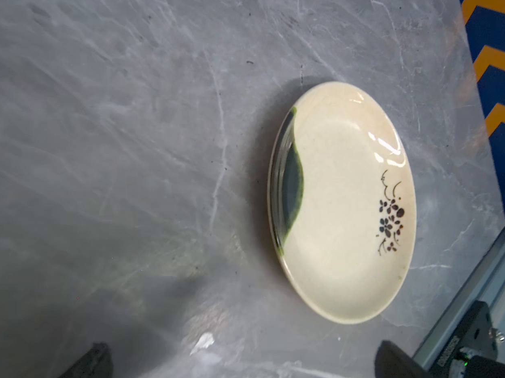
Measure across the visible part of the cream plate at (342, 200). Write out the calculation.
True size ≈ 14.8 cm
Edges: (333, 82), (350, 323)
Size in pixels = √((350 - 333)² + (323 - 82)²) = 242 px
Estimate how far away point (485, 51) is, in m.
0.410
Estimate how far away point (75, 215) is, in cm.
11.4
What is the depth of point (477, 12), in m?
0.404
